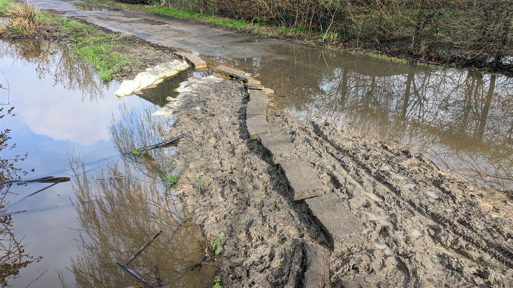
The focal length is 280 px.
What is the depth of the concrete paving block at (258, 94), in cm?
521.5
